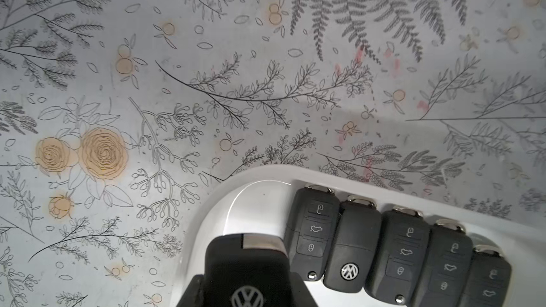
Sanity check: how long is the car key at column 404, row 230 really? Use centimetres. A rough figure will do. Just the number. 7
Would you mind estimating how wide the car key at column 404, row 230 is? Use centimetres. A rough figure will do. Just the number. 3
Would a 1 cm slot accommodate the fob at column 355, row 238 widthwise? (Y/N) N.
